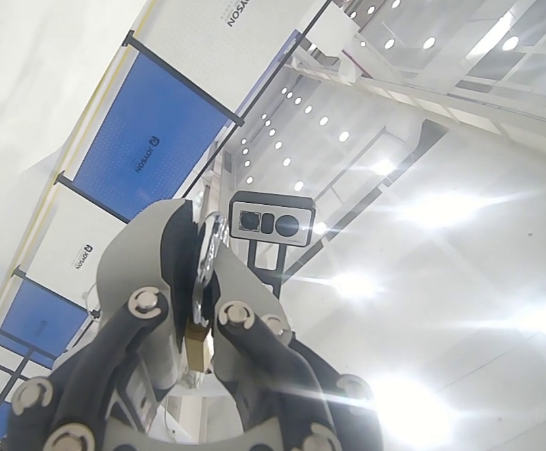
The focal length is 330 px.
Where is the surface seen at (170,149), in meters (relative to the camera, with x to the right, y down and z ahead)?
(-0.973, -0.743, 3.022)

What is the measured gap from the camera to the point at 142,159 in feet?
9.986

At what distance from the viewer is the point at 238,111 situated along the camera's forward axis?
2.911 m

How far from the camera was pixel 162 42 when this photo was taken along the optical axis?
2551 millimetres

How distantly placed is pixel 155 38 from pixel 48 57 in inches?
109.32

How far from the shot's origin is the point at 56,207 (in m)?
3.295

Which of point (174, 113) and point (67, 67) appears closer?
point (67, 67)

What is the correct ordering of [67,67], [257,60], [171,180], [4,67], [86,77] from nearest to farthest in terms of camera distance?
1. [4,67]
2. [67,67]
3. [86,77]
4. [257,60]
5. [171,180]

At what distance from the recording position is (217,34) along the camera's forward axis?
2560 millimetres

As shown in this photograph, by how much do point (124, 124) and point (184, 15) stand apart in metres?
1.055

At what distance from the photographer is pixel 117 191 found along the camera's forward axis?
3192 mm

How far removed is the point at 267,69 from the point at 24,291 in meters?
4.097

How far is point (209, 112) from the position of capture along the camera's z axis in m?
2.889

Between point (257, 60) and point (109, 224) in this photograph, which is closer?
point (257, 60)

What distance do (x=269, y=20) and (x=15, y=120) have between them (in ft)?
8.978

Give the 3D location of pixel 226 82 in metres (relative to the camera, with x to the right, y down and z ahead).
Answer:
(-0.388, -1.219, 2.763)

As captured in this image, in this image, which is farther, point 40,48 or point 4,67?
point 40,48

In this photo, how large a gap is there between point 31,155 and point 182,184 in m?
2.940

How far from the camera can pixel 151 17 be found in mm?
2452

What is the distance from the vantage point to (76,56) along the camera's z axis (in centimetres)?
30.5

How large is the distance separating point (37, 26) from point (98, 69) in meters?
0.237

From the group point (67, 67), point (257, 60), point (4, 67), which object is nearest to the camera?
point (4, 67)

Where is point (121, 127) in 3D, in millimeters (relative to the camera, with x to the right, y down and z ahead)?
(-1411, -942, 2872)
